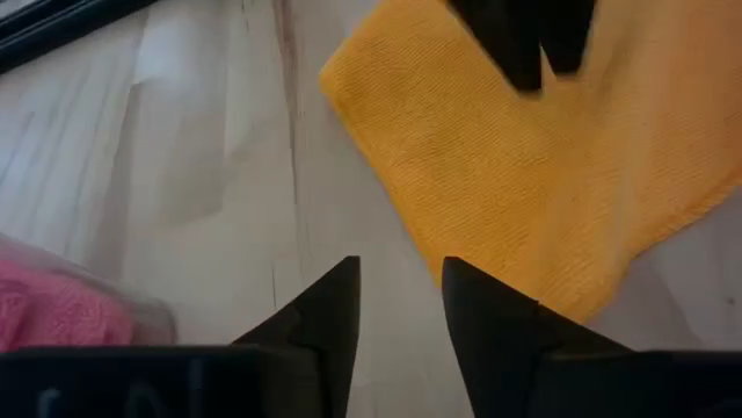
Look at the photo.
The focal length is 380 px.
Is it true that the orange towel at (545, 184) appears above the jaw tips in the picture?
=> Yes.
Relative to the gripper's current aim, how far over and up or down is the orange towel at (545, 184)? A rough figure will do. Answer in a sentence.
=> Correction is 6 cm to the right and 1 cm up.
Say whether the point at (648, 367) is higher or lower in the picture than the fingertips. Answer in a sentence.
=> The point at (648, 367) is lower in the picture.
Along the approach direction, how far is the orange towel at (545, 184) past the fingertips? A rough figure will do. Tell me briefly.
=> Around 6 cm forward.
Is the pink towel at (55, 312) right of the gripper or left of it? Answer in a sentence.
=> I'd say left.
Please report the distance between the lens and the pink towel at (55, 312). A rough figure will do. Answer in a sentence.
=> It's 14 cm away.
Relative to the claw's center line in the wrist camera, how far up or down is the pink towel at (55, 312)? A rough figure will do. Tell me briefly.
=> 3 cm down.
